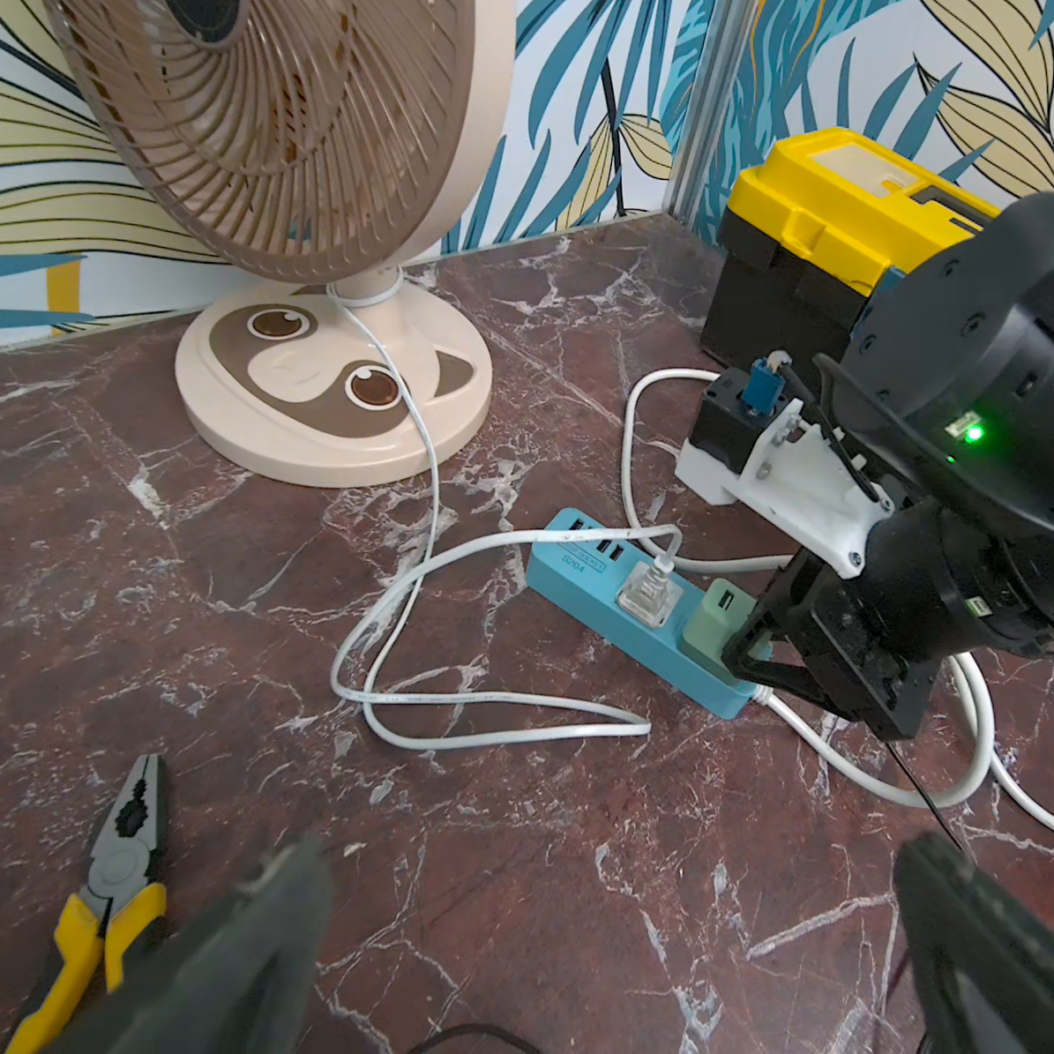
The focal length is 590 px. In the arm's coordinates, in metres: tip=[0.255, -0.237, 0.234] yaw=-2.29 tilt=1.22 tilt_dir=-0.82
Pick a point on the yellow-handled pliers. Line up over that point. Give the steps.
Yellow-handled pliers: at (108, 927)
Where the gripper would land: (485, 1006)
Offset right in the image ~ -0.152 m
Offset up in the image ~ 0.021 m
Image right, in the arm's axes = (cos(yaw), sin(yaw)) = (cos(-2.29), sin(-2.29)) = (-0.659, -0.752)
Image up, in the arm's axes = (-sin(yaw), cos(yaw)) = (0.752, -0.659)
Move = offset right * image right + offset up * image up = -0.152 * (-0.659, -0.752) + 0.021 * (0.752, -0.659) = (0.116, 0.100) m
Target = tip + move = (0.255, -0.237) + (0.116, 0.100) = (0.371, -0.137) m
Length of the move = sqrt(0.116**2 + 0.100**2) = 0.153 m
Lined up before the move (within 0.02 m)? 0.153 >= 0.02, so no
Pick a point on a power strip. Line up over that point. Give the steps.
Power strip: at (579, 574)
Where the gripper would land: (485, 1006)
Offset right in the image ~ 0.028 m
Offset up in the image ~ 0.199 m
Image right, in the arm's axes = (cos(yaw), sin(yaw)) = (cos(-2.29), sin(-2.29)) = (-0.659, -0.752)
Image up, in the arm's axes = (-sin(yaw), cos(yaw)) = (0.752, -0.659)
Move = offset right * image right + offset up * image up = 0.028 * (-0.659, -0.752) + 0.199 * (0.752, -0.659) = (0.131, -0.152) m
Target = tip + move = (0.255, -0.237) + (0.131, -0.152) = (0.386, -0.389) m
Length of the move = sqrt(0.131**2 + (-0.152)**2) = 0.201 m
Lined up before the move (within 0.02 m)? 0.201 >= 0.02, so no
